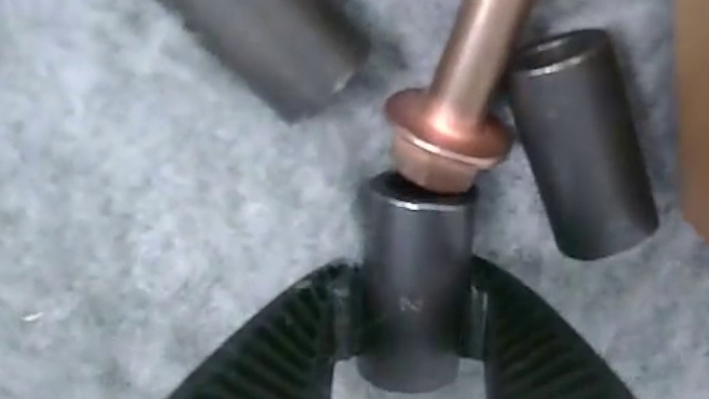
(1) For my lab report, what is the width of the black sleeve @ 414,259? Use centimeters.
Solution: 1.8 centimeters
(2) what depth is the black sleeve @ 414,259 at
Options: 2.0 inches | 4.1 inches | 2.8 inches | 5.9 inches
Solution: 4.1 inches
